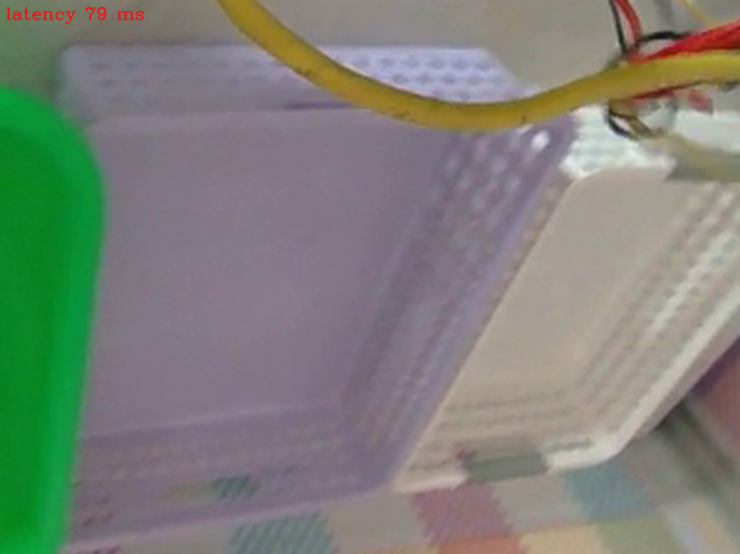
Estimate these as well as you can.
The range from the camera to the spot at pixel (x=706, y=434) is 102.7 centimeters.
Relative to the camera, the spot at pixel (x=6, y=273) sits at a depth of 47.8 centimeters.
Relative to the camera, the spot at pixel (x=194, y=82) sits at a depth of 43.7 centimeters.
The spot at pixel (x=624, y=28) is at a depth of 58.5 centimeters.
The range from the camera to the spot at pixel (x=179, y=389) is 65.3 centimeters.
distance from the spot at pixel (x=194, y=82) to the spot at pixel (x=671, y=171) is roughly 27.4 centimeters
